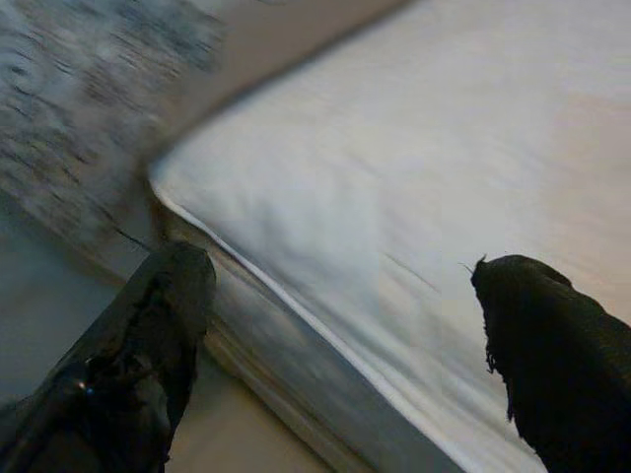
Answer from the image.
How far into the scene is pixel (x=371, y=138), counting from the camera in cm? 40.7 cm.
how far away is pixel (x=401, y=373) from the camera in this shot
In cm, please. 29.1 cm.
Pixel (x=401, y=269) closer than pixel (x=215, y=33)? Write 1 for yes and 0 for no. 1
